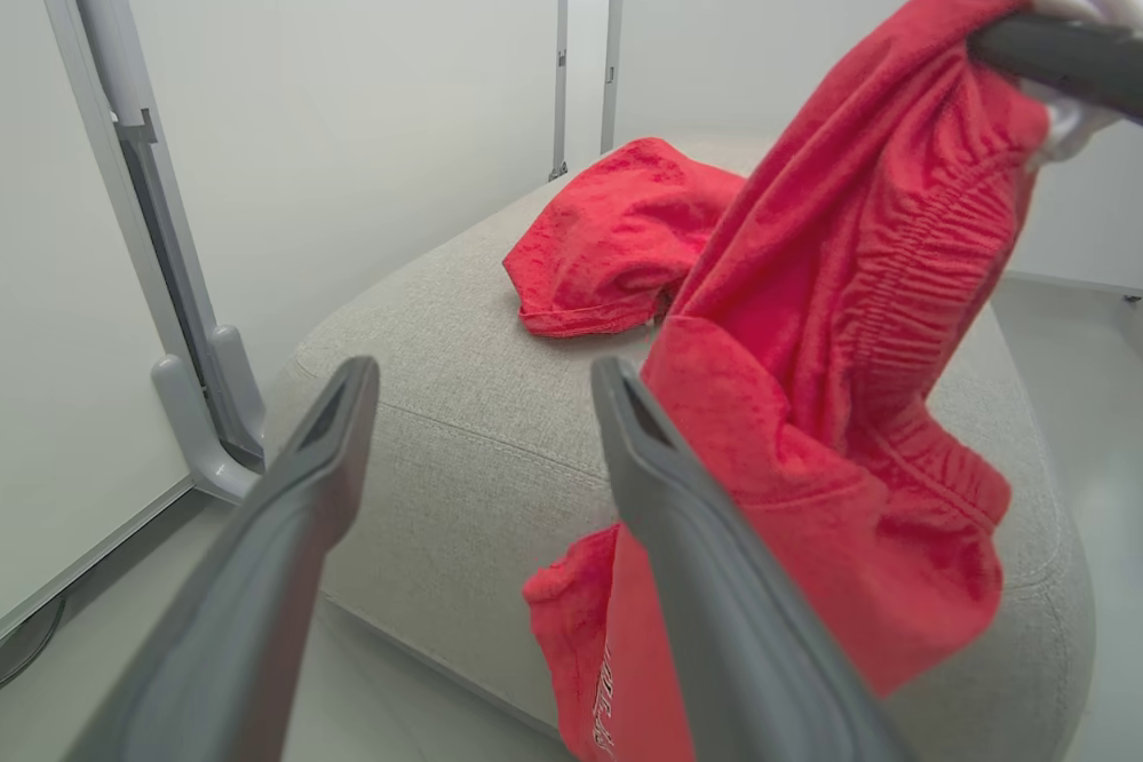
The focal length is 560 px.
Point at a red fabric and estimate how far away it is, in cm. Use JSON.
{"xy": [595, 266], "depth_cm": 37.0}
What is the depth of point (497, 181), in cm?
127.0
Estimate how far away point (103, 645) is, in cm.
59.5
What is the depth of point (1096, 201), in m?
1.031
